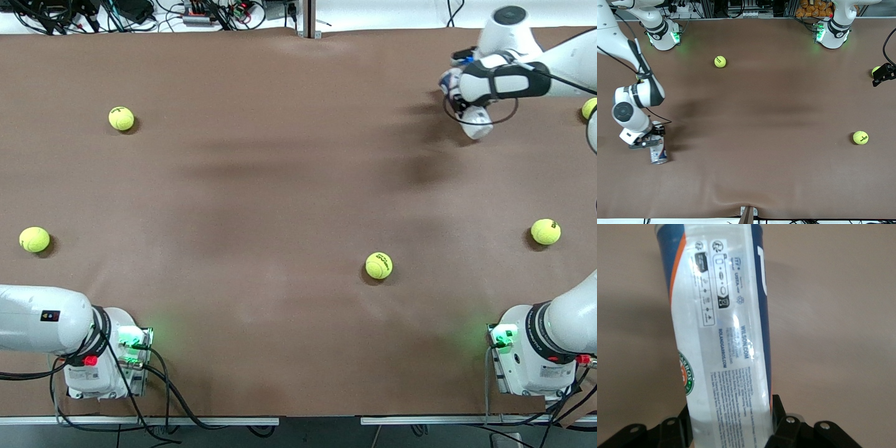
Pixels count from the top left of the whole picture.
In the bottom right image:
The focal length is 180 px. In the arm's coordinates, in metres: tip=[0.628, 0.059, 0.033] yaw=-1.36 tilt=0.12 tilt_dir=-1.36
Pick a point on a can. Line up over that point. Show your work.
Can: at (723, 326)
Spot straight below the gripper: (735, 402)
Error right in the image ≈ -0.009 m
Error up in the image ≈ 0.072 m
Image right, in the arm's axes = (cos(yaw), sin(yaw)) = (cos(-1.36), sin(-1.36)) = (0.209, -0.978)
Image up, in the arm's axes = (-sin(yaw), cos(yaw)) = (0.978, 0.209)
Move = error right · image right + error up · image up = -0.009 · (0.209, -0.978) + 0.072 · (0.978, 0.209) = (0.069, 0.024) m
Goal = tip + move = (0.628, 0.059) + (0.069, 0.024) = (0.697, 0.083) m
Distance to move = √(0.069² + 0.024²) = 0.073 m
Already lined up (within 0.02 m)? 0.073 ≥ 0.02, so no
